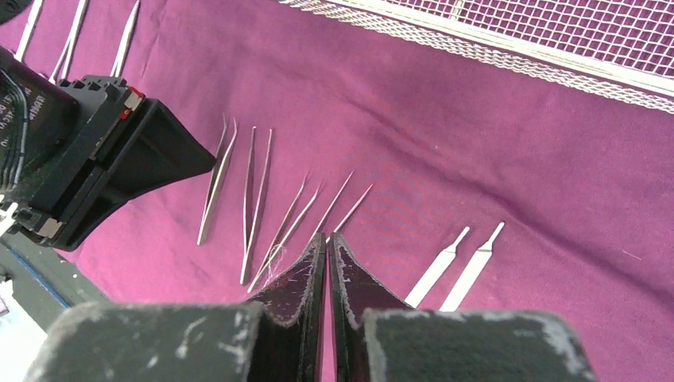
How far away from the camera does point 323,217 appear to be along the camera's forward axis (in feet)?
0.879

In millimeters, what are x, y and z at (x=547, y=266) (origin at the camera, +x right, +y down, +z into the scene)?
(131, 46, 213)

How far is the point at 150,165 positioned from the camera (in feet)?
0.747

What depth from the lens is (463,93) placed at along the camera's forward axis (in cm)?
22.2

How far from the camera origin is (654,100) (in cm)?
16.8

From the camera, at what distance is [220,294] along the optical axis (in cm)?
31.3

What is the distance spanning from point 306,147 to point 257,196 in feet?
0.200

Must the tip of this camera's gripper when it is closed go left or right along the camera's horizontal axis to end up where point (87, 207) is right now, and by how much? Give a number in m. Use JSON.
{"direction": "left", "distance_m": 0.135}

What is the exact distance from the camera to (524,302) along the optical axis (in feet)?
0.723

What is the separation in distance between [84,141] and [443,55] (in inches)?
8.61

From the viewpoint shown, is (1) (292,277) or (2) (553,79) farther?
(2) (553,79)

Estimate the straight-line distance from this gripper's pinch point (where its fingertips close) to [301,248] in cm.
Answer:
13.4

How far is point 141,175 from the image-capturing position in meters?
0.224

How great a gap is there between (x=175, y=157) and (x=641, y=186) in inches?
11.52

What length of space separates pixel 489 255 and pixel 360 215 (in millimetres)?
92

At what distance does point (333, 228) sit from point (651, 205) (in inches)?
7.73

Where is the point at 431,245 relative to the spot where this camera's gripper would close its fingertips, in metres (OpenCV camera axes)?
(0.070, 0.016, 0.090)

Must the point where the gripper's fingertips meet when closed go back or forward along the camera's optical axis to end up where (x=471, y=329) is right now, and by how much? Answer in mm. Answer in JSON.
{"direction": "back", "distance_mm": 117}

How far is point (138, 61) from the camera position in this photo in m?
0.324

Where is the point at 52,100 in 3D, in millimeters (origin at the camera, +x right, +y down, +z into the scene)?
(-148, -48, 176)

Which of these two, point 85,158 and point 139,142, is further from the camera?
point 139,142

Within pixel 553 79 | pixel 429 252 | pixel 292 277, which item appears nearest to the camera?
pixel 292 277

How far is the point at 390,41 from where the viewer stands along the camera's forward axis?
0.775 feet

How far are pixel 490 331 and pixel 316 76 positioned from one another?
250mm

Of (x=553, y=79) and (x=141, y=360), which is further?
(x=553, y=79)

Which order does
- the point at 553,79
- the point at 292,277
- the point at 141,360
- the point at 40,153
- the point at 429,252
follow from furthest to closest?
the point at 429,252, the point at 553,79, the point at 40,153, the point at 292,277, the point at 141,360

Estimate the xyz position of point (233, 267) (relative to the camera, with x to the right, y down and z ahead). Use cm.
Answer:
(-9.2, 6.6, 30.5)
